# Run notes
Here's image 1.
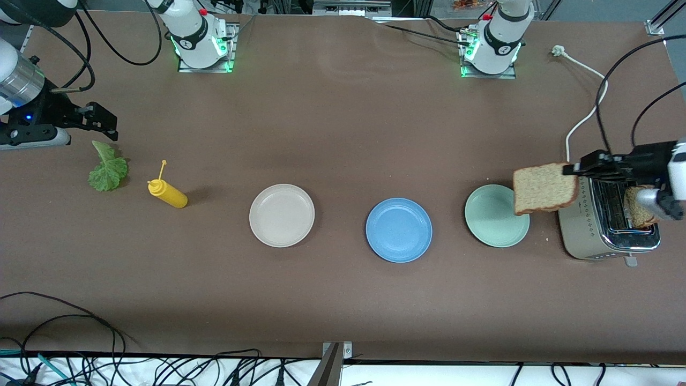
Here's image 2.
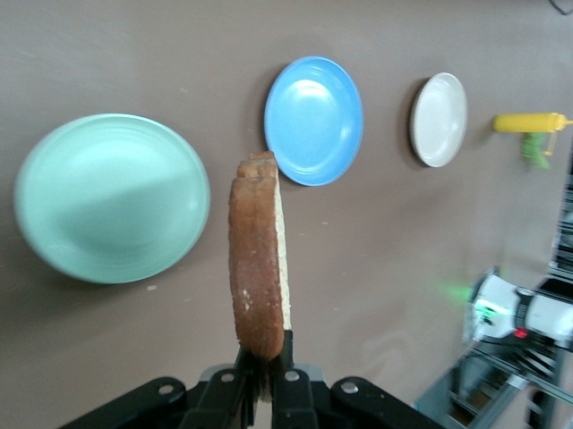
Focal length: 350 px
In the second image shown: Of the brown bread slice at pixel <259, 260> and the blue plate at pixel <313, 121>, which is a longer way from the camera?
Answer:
The blue plate.
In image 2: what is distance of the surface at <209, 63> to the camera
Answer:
0.454 m.
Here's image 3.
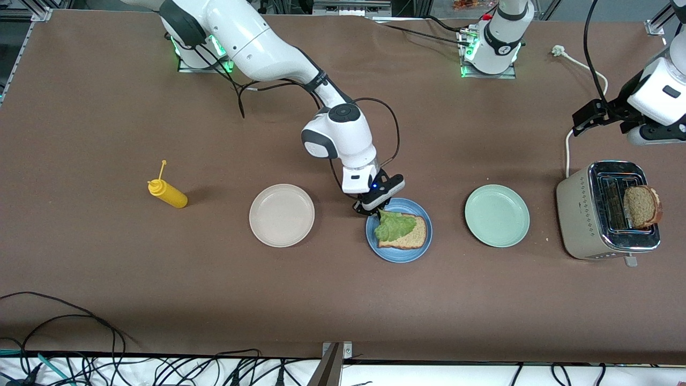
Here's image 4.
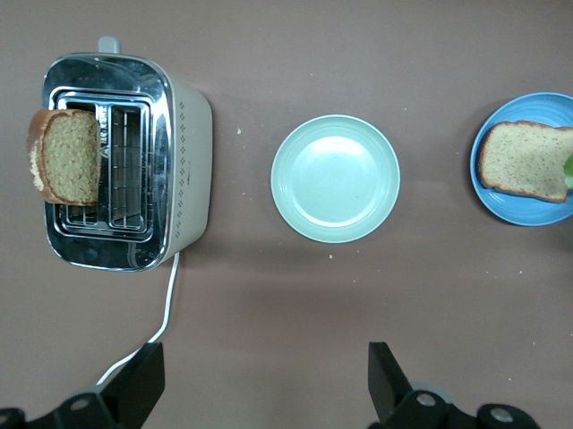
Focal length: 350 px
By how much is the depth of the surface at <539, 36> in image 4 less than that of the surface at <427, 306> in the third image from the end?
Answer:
0.427 m.
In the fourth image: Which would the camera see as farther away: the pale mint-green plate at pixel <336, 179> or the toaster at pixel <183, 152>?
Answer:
The pale mint-green plate.
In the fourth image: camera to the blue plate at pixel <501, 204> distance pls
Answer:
0.542 m.
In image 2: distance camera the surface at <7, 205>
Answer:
0.358 m.
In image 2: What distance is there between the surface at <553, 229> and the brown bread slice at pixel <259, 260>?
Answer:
1.791 m.
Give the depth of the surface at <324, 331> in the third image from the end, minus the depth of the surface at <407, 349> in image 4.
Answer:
0.106 m.
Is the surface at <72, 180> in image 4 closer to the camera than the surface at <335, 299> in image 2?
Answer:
Yes.
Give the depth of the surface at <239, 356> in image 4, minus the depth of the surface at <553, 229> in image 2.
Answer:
-0.866 m.
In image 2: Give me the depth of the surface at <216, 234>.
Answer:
0.513 m.
